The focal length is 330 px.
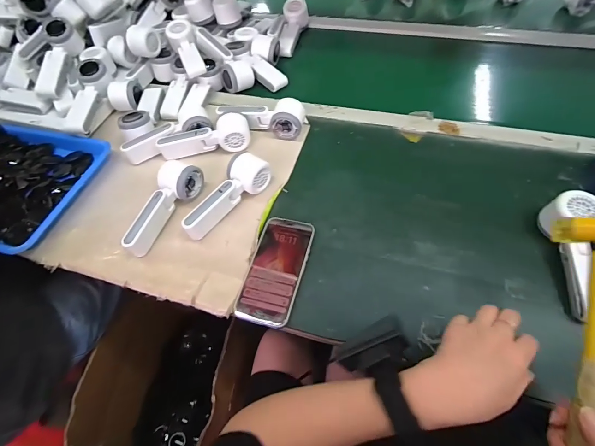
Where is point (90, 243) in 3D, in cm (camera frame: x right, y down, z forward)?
(-33.6, 3.3, 52.9)

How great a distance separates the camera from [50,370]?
65.0 cm

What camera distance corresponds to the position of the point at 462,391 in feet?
0.887

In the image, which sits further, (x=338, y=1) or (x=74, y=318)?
(x=338, y=1)

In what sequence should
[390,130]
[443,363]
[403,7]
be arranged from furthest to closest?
[403,7]
[390,130]
[443,363]

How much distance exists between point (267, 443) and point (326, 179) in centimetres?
38.5

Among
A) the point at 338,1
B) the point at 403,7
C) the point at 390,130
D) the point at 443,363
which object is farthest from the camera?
the point at 338,1

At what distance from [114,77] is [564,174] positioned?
908mm

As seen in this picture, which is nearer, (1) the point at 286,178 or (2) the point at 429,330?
(2) the point at 429,330

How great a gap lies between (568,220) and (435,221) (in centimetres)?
18.9

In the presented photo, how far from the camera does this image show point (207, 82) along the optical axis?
705 mm

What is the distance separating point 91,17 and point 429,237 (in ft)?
2.747

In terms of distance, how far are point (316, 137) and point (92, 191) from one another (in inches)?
16.68

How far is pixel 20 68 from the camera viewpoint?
28.01 inches

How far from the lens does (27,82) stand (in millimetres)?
722

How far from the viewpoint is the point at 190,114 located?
2.082 ft

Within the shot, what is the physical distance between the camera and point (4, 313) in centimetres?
61.5

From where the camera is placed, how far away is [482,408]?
0.265 meters

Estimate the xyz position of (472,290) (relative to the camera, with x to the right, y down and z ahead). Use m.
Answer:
(0.234, 0.091, 0.435)

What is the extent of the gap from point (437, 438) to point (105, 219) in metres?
0.598

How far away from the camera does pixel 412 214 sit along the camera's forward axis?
504 millimetres

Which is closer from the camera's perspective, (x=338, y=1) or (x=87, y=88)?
(x=87, y=88)

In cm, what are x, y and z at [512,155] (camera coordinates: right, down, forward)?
(36.3, -11.3, 55.0)
